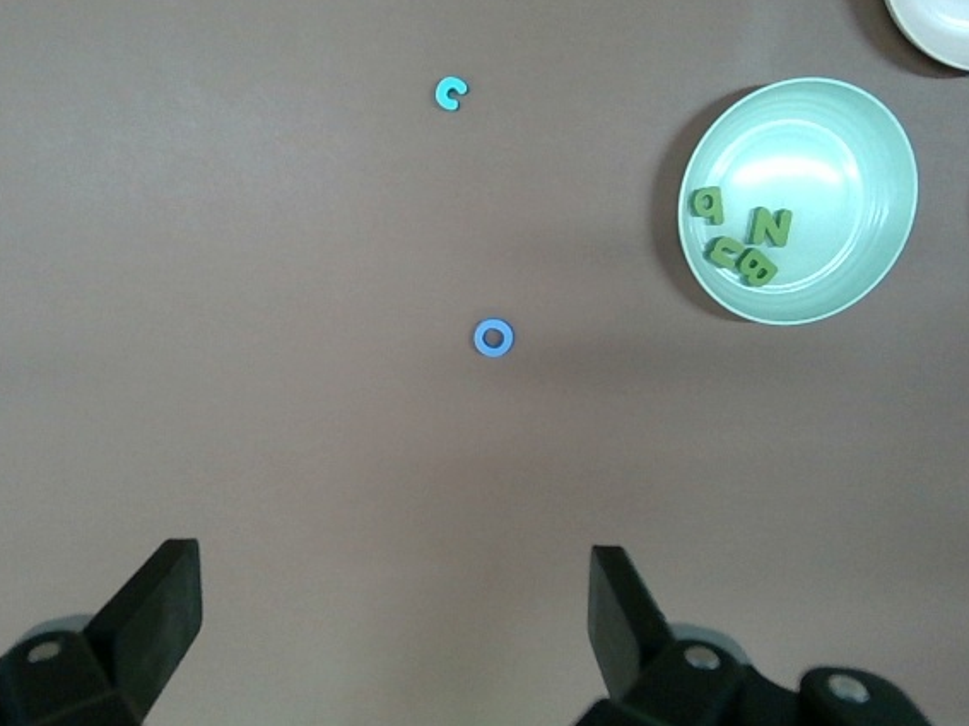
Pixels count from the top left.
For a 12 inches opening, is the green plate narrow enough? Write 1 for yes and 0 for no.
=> 1
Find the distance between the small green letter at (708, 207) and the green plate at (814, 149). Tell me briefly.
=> That's roughly 4.0 inches.
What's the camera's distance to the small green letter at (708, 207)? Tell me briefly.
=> Maybe 21.5 inches.
